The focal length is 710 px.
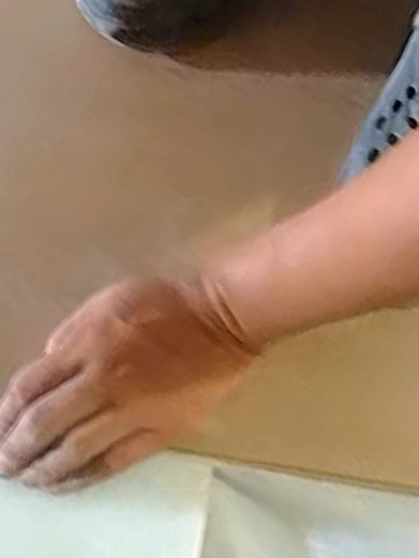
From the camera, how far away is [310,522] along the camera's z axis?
415 mm

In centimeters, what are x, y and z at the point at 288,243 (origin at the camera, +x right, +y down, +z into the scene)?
(4.2, -1.9, 37.5)

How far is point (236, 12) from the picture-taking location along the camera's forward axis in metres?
0.538

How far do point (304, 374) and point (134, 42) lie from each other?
276 mm

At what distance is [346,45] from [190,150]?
0.147 meters

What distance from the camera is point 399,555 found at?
0.410m

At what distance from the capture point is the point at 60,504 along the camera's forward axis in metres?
0.396

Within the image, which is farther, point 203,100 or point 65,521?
point 203,100

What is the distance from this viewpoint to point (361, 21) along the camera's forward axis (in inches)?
20.89

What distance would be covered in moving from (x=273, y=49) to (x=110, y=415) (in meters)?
0.317

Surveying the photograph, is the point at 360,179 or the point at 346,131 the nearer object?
the point at 360,179

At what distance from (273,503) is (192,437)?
0.197 ft

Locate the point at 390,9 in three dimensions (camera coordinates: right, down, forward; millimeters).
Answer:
(136, -204, 524)

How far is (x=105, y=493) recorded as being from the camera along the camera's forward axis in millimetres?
401

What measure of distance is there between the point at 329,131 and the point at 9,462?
1.052 ft

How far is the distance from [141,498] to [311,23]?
1.203 ft

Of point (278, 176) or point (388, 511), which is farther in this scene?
point (278, 176)

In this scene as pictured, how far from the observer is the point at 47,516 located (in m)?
0.392

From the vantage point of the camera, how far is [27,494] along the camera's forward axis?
396 mm

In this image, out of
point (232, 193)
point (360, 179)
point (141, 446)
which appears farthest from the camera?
point (232, 193)

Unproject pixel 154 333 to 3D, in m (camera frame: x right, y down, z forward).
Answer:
(-0.030, 0.029, 0.390)

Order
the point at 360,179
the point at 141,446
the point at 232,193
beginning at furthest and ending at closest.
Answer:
the point at 232,193 → the point at 141,446 → the point at 360,179

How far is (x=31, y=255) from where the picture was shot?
47.0cm
